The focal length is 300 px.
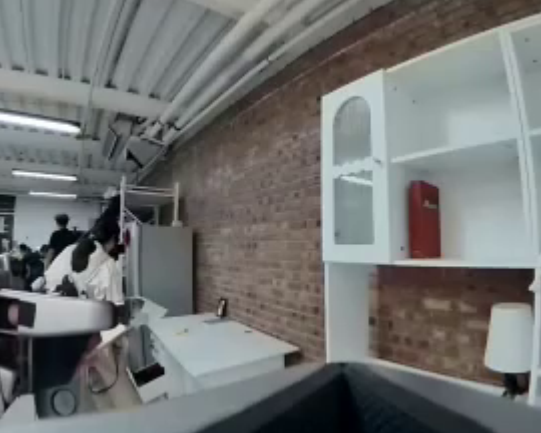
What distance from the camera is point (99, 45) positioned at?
2382 millimetres

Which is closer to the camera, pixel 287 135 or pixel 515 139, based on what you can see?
pixel 515 139

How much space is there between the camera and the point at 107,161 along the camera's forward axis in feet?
14.43

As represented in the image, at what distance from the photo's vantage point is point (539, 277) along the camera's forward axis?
0.49 m

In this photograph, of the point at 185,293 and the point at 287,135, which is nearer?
the point at 287,135

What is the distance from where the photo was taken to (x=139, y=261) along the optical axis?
2.59m

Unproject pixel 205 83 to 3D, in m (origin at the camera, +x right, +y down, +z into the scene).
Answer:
(-0.542, -1.043, 2.352)

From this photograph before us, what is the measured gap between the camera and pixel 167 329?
2006mm

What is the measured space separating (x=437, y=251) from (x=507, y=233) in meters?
0.24

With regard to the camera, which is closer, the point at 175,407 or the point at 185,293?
the point at 175,407

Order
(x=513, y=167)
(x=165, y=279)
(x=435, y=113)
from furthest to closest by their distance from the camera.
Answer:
(x=165, y=279) > (x=435, y=113) > (x=513, y=167)

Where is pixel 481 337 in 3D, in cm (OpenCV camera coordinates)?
(70.6, 42.7, 82.4)

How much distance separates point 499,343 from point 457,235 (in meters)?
0.39

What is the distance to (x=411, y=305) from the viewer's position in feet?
3.52

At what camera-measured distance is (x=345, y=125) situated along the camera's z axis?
40.06 inches

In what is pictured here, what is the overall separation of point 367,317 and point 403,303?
0.530 ft

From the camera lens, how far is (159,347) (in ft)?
6.42

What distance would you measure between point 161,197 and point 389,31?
281.6 cm

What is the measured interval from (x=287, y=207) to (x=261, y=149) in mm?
523

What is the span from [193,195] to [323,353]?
213.2 centimetres

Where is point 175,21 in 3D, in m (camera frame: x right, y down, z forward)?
(-0.725, -1.357, 1.977)

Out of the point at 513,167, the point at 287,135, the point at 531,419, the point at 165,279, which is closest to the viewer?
the point at 531,419

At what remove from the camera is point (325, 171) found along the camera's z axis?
108.5 cm
